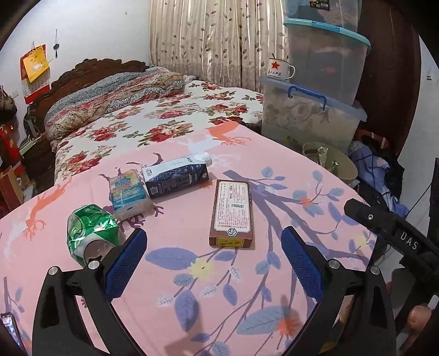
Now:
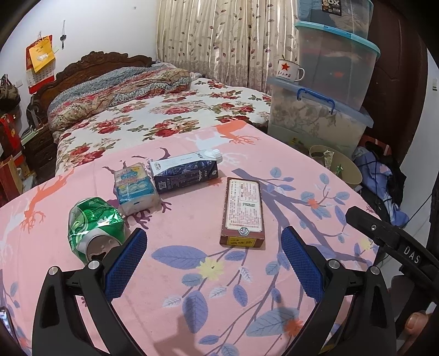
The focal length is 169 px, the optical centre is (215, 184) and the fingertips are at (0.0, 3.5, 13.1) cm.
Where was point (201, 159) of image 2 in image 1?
[191, 163]
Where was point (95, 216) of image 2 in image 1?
[91, 222]
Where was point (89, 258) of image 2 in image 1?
[87, 262]
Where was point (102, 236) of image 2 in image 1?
[98, 240]
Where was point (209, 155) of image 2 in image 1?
[198, 159]
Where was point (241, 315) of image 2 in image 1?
[231, 314]
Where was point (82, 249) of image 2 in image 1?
[80, 253]
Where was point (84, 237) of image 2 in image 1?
[81, 242]
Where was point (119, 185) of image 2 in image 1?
[113, 192]
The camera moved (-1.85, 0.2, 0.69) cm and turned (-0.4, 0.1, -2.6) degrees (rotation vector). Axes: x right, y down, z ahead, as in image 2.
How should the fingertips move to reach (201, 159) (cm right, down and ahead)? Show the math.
In image 1: (191, 163)
Lens distortion: small
With the camera's turn undone = (191, 163) rotated by (0.4, -0.1, 2.6) degrees = (192, 161)
Shift in x = 192 − 201 = -9 px, too small to triangulate
Estimated depth ≈ 29.8 cm
Right of the camera = (x − centre x) × depth ÷ focal length = (201 − 215) × 29.8 ÷ 169 = -2.5 cm
Down from the camera = (y − centre y) × depth ÷ focal length = (159 − 184) × 29.8 ÷ 169 = -4.4 cm
From the fingertips = (right, down, depth) − fingertips = (-2.5, -4.4, 29.8) − (0.0, 3.5, 13.1) = (-2.5, -7.9, 16.7) cm
Would the fingertips close on that exact spot? no
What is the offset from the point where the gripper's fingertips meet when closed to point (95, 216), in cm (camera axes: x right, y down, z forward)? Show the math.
In image 1: (91, 222)
Lens distortion: too large to triangulate
Estimated depth ≈ 19.3 cm
Right of the camera ≈ -17.2 cm
Down from the camera ≈ 4.7 cm
From the fingertips = (right, down, depth) − fingertips = (-17.2, 4.7, 19.3) − (0.0, 3.5, 13.1) = (-17.2, 1.2, 6.2) cm
Would the fingertips close on that exact spot? no
